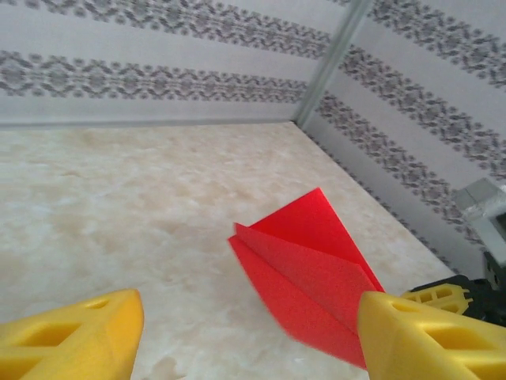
How should I move, left or right, to get my gripper in line with the red folded layers at x=308, y=273?
Options: right | left
Answer: right
what depth is the red folded layers at x=308, y=273 at
Options: 22.8 centimetres | 36.9 centimetres
Answer: 22.8 centimetres
